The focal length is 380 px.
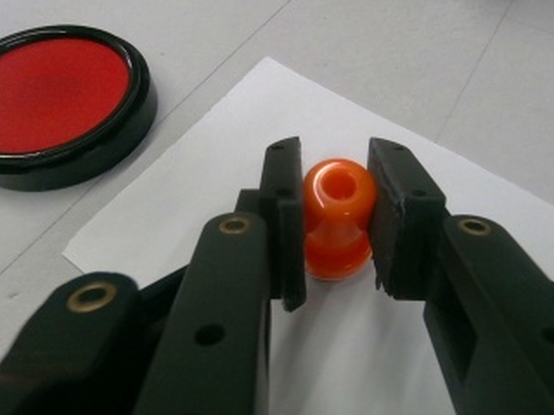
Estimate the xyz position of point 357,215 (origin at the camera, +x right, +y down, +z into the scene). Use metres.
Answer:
(0.020, 0.002, 0.089)

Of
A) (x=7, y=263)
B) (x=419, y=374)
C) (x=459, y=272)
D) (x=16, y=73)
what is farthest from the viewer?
(x=16, y=73)

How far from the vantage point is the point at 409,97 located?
0.478ft

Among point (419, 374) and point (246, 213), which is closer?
point (246, 213)

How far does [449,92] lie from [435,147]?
0.031 metres

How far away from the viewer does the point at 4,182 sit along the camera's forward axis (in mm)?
126

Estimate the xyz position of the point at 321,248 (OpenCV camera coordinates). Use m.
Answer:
(0.012, 0.011, 0.097)

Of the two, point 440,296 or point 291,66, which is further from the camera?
point 291,66

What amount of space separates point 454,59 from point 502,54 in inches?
0.91

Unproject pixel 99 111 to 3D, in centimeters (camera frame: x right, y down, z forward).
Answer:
(-5.9, -3.2, 13.1)

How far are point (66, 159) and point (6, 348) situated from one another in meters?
0.056

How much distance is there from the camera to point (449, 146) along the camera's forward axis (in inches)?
5.25

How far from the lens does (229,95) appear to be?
0.149m

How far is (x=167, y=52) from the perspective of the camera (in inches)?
6.39

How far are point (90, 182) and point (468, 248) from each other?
0.119 metres

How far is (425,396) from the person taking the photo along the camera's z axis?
0.309 feet

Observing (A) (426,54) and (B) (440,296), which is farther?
(A) (426,54)

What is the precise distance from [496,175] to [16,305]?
0.156m

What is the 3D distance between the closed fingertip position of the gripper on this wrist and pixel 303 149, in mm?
33

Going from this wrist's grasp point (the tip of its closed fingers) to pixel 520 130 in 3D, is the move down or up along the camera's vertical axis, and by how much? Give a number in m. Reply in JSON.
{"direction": "up", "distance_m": 0.025}

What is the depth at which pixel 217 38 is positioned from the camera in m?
0.166

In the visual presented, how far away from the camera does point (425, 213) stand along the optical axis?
0.236 ft

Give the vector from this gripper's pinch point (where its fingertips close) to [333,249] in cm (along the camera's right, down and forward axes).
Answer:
(0.1, 1.6, -1.0)

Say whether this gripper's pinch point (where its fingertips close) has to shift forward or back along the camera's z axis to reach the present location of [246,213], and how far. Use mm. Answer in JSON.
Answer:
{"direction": "back", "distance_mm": 32}

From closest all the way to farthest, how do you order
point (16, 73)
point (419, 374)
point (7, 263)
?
point (419, 374) < point (7, 263) < point (16, 73)

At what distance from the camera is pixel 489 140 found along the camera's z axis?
13.4cm
